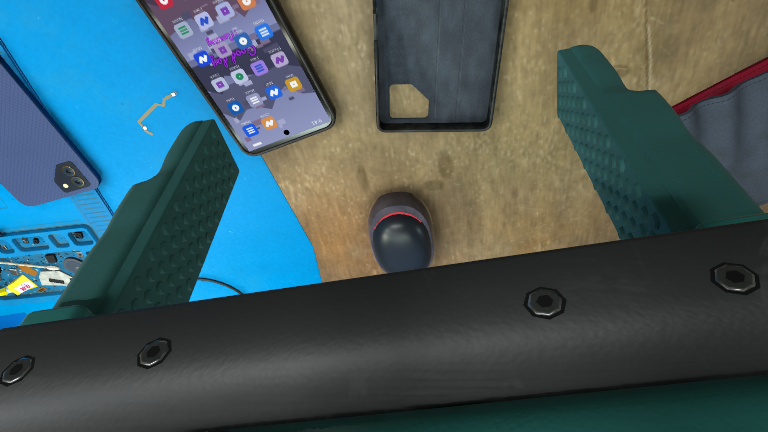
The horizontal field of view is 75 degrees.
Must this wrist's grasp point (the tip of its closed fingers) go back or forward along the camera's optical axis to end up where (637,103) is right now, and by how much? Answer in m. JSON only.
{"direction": "back", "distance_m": 0.042}

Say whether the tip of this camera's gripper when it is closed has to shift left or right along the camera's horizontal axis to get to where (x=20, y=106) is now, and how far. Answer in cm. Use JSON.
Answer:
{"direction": "left", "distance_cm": 26.7}

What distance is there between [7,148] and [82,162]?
5.5 cm

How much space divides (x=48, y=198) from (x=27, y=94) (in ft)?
0.32

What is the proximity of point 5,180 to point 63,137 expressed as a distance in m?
0.08

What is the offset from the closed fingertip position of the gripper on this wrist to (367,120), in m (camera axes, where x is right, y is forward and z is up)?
(-0.013, 0.237, 0.043)

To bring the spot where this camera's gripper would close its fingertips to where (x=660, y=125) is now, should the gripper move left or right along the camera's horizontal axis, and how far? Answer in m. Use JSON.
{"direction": "right", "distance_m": 0.055}

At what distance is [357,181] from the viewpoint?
42.4cm

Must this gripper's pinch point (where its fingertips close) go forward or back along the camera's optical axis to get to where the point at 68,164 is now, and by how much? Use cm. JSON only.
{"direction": "forward", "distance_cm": 25.3}

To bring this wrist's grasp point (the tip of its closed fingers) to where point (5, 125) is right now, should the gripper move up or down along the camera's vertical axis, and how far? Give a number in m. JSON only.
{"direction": "up", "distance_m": 0.039}

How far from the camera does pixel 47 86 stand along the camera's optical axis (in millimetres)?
370

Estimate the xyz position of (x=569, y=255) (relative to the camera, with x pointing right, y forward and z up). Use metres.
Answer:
(0.024, 0.064, -0.005)

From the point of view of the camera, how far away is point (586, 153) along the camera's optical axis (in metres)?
0.12

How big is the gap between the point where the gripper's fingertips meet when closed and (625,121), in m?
0.07

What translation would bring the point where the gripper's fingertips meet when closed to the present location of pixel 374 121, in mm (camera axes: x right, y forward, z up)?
(-7, 237, 43)

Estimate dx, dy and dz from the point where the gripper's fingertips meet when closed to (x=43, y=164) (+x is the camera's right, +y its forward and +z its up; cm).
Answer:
(-27.2, 25.5, 1.1)

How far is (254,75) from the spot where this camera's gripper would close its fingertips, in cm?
23.2

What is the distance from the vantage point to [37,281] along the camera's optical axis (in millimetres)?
503

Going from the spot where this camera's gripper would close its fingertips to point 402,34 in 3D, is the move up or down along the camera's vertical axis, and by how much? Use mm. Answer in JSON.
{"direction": "up", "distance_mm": 93}

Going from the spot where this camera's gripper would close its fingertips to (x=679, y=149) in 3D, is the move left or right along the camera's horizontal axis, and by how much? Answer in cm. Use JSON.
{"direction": "right", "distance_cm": 5.5}
